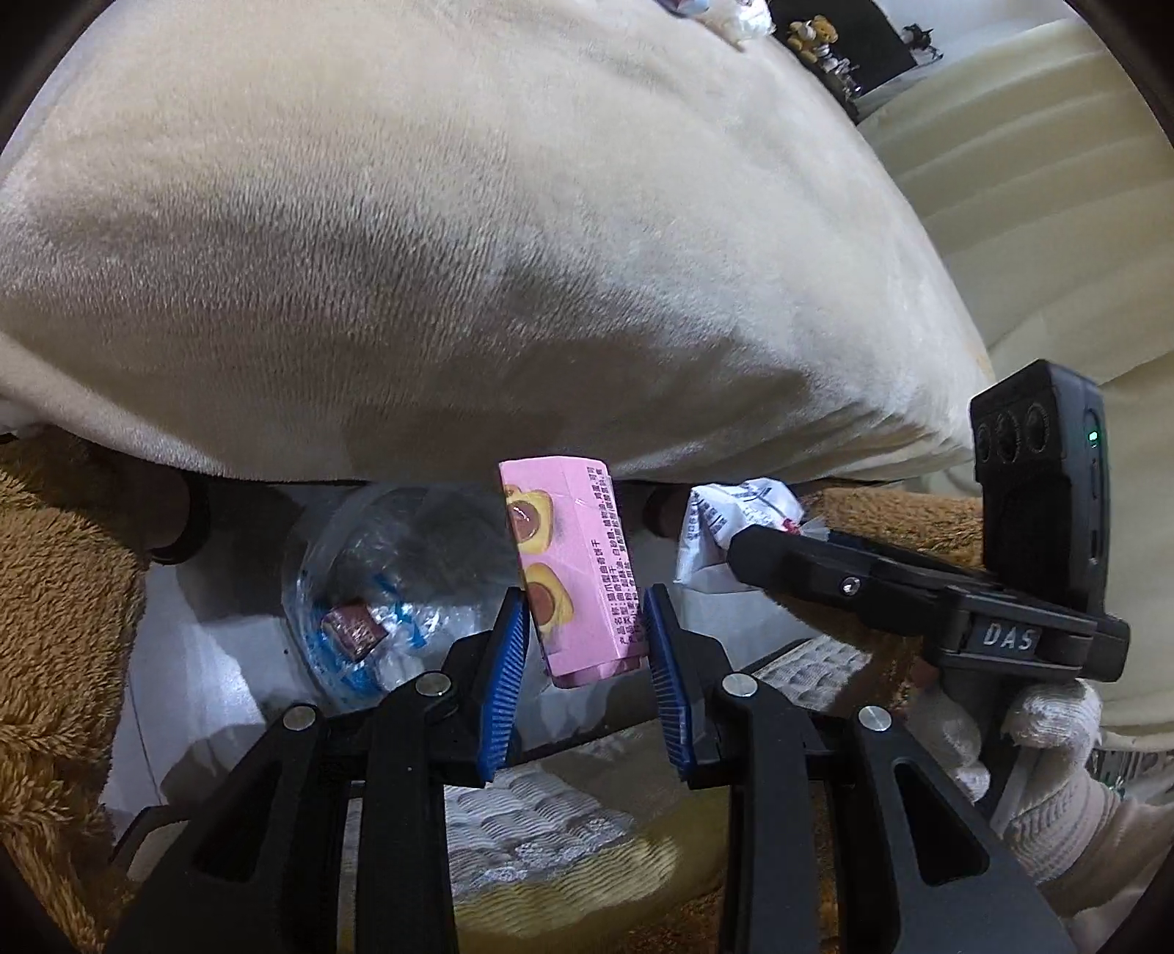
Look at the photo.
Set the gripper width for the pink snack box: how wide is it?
29 mm
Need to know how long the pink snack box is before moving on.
61 mm
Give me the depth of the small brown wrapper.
413 mm
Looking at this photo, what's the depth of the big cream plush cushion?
95 mm
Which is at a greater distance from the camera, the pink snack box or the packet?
the packet
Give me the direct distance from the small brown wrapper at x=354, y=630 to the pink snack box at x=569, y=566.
404 mm
